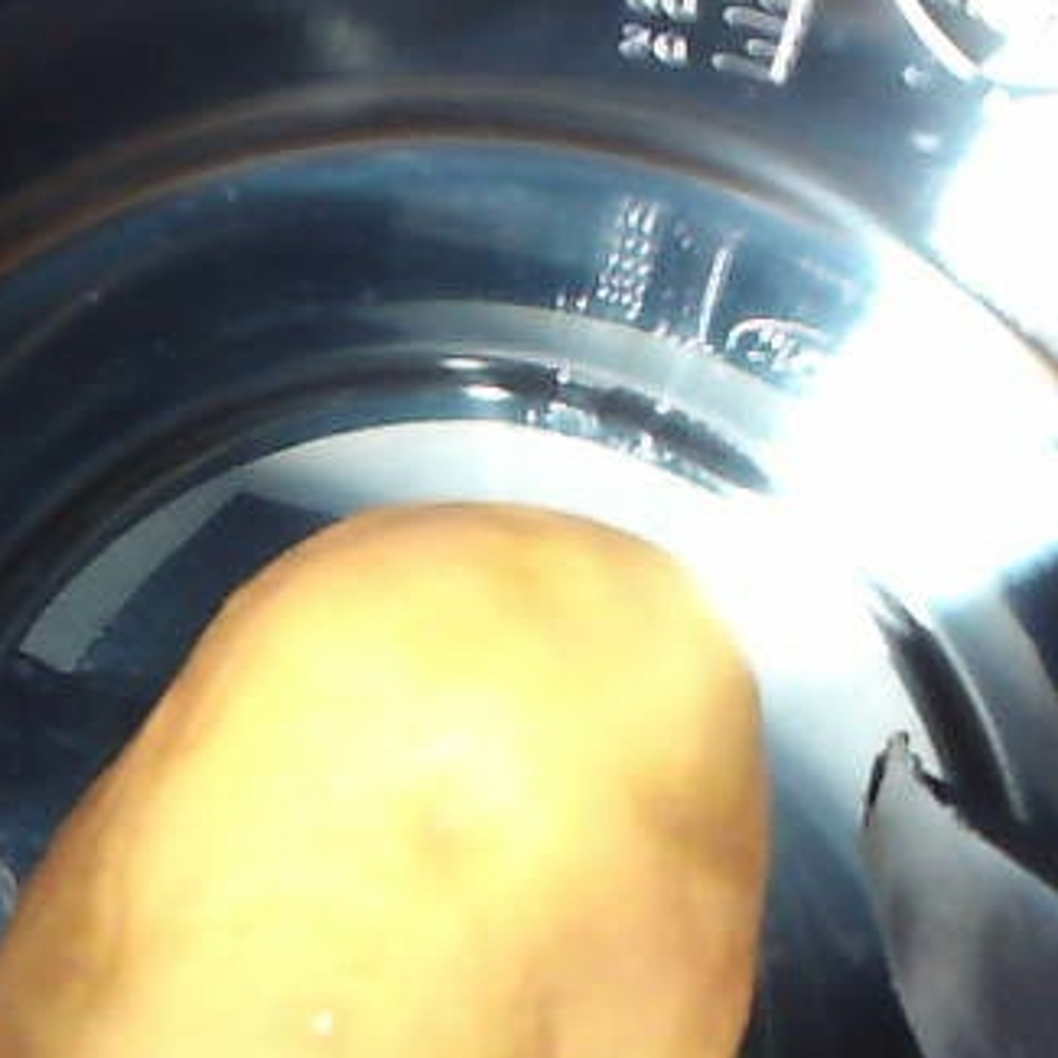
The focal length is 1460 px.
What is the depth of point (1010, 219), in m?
0.124
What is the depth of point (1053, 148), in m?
0.117
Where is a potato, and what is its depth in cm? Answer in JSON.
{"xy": [408, 887], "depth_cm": 10.7}
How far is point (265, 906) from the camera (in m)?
0.107
